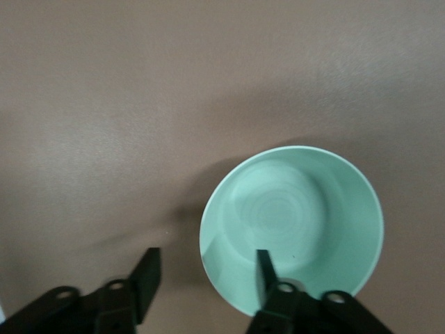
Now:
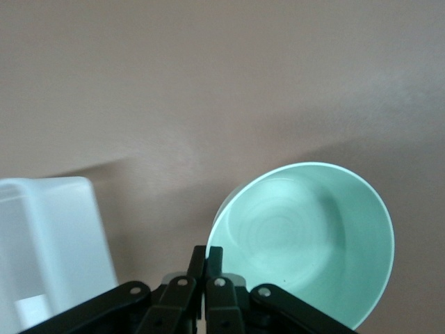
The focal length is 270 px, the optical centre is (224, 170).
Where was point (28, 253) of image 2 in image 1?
out of view
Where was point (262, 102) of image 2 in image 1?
[200, 24]
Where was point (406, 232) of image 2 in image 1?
[395, 205]
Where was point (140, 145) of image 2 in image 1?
[17, 89]
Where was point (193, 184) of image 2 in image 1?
[104, 148]
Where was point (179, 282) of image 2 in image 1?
on the gripper
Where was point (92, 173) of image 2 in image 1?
out of view
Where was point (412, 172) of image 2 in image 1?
[405, 125]
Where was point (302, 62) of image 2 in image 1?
out of view
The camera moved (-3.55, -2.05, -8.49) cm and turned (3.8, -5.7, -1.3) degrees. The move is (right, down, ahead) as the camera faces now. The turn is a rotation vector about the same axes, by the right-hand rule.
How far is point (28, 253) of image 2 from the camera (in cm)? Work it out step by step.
Same point in image 1: out of view, so can't triangulate
Estimated depth ≈ 31.3 cm
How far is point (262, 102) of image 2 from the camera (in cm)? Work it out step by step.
Same point in image 1: (200, 24)
Lens distortion: small
Corrected for the turn = (200, 24) rotated by (-3.8, 5.7, 1.3) degrees = (230, 47)
Disparity in y = 47 - 102 = -55 px
Pixels from centre = 47 - 170 = -123 px
Depth = (focal length · move down - pixels from centre · move ahead) / disparity = (270 · (-2.05) - (-123) · (-8.49)) / (-55) = (-553.5 - 1044.27) / (-55) = -1597.77 / (-55) = 29.1 cm
